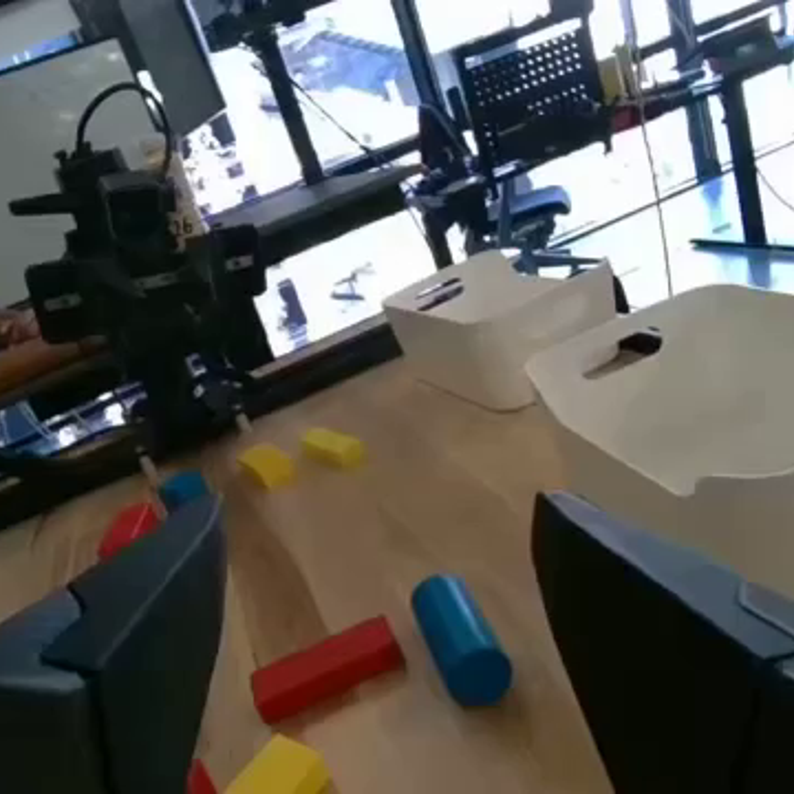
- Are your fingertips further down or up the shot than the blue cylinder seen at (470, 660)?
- up
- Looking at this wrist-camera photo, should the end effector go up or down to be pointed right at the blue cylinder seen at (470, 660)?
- down
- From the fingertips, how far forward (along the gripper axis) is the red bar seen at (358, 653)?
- 19.2 centimetres
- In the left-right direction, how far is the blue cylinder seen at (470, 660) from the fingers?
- 5.4 centimetres right
